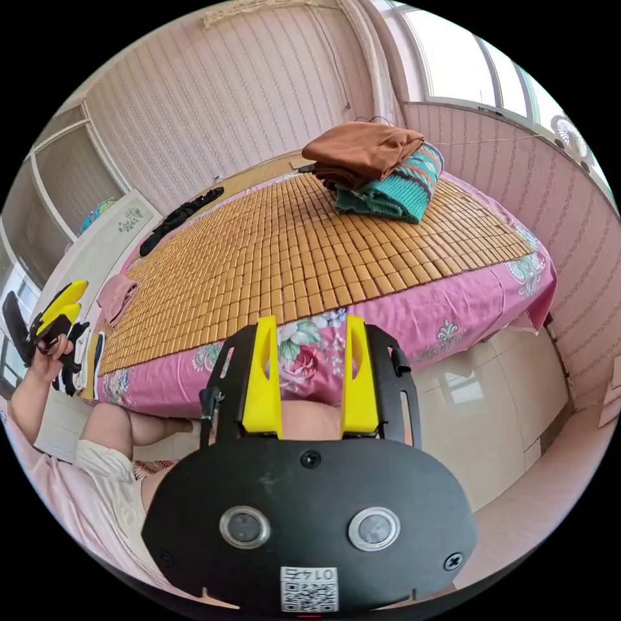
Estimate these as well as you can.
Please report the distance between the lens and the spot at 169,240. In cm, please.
From where the picture was taken, the spot at 169,240 is about 74.2 centimetres away.
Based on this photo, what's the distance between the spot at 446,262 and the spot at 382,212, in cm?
The estimated distance from the spot at 382,212 to the spot at 446,262 is 17.5 centimetres.
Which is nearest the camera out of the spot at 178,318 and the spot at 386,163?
Between the spot at 178,318 and the spot at 386,163, the lens is nearest to the spot at 386,163.
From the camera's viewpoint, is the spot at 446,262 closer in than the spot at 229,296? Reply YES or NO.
YES
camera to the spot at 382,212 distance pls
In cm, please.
The estimated depth of the spot at 382,212 from the camera is 33.4 centimetres.
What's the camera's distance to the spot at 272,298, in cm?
The distance from the camera to the spot at 272,298 is 30.6 centimetres.
